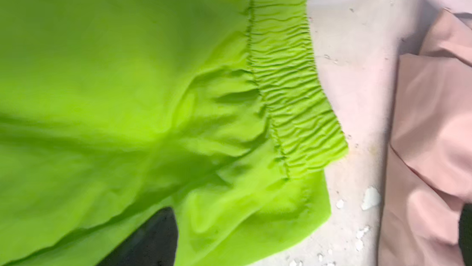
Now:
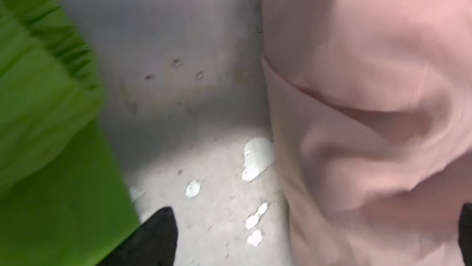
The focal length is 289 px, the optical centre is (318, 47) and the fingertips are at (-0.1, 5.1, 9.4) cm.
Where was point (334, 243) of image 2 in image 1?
[414, 254]
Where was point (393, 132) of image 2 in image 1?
[452, 205]
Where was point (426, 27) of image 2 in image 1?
out of view
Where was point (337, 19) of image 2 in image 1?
[437, 142]
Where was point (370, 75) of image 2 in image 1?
[446, 172]
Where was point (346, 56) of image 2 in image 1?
[437, 160]
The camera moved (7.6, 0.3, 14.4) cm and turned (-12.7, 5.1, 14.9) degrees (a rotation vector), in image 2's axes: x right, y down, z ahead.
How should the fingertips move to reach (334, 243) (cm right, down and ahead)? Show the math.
Same point in image 1: (414, 254)
Lens distortion: small, but non-square pixels can throw off triangulation
Estimated depth ~ 11.6 cm
Right of the camera ~ 0.7 cm
Down from the camera ~ 7.3 cm
From the fingertips = (right, down, depth) - fingertips = (0.7, 7.3, 11.6) - (-0.1, 5.1, 9.4) = (0.8, 2.2, 2.2) cm
Would the fingertips close on that exact spot? no
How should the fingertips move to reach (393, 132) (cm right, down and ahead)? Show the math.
Same point in image 1: (452, 205)
Lens distortion: small
Corrected for the turn = (452, 205) rotated by (12.7, -5.1, -14.9) degrees = (437, 95)
Parallax in x = 437 - 393 = 44 px
Pixels from centre = 437 - 318 = 119 px
Depth = (focal length * move right - pixels from centre * move ahead) / parallax = (289 * 7.6 - 119 * 14.4) / 44 = (2196.4 - 1713.6) / 44 = 482.8 / 44 = 11.0 cm
Right of the camera ~ 2.9 cm
Down from the camera ~ 3.1 cm
From the fingertips = (right, down, depth) - fingertips = (2.9, 3.1, 11.0) - (-0.1, 5.1, 9.4) = (3.0, -2.0, 1.6) cm
Would the fingertips close on that exact spot? no
